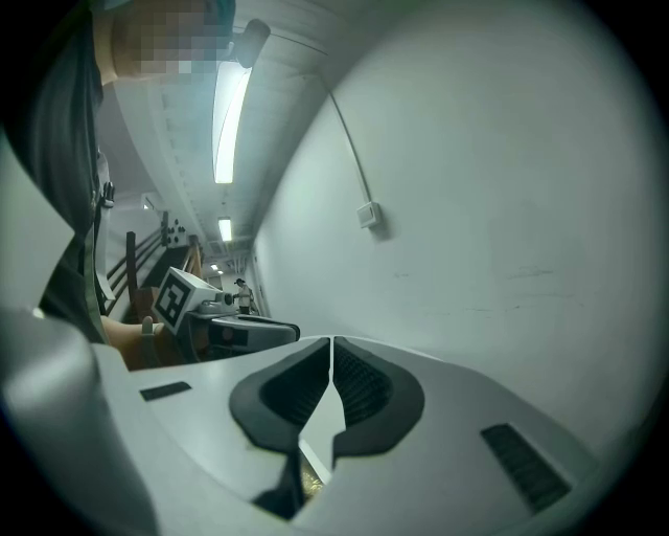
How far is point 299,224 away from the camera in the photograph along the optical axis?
4.251 ft

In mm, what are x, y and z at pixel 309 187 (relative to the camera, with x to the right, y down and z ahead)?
(-175, -551, 1058)

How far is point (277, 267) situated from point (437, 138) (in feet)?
6.879

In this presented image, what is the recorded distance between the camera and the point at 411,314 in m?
0.567

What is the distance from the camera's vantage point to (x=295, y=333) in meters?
0.176

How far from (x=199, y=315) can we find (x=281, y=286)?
2035 millimetres

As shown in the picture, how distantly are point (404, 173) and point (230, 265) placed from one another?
16.325 feet

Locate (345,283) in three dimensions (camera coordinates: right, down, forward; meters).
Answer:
(0.063, 0.104, 0.893)

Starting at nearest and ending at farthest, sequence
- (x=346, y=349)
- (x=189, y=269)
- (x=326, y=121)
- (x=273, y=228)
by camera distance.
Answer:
(x=346, y=349) → (x=326, y=121) → (x=273, y=228) → (x=189, y=269)

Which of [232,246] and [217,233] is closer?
[217,233]

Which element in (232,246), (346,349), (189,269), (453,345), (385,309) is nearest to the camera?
(346,349)

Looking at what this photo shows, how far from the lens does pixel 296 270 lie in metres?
1.513

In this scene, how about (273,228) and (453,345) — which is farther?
(273,228)

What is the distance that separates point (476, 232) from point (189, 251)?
13.062 ft

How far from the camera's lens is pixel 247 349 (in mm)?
151

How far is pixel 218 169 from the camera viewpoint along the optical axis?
1.121 m

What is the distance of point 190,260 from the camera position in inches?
97.34

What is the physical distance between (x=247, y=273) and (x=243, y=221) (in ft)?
5.961

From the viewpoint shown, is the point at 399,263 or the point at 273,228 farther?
the point at 273,228

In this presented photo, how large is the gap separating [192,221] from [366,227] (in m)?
3.459

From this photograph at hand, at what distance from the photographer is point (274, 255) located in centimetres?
213.9

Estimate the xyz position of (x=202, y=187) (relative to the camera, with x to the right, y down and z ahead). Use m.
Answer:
(-1.913, -1.116, 1.757)

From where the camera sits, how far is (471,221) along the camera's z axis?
35.3 centimetres
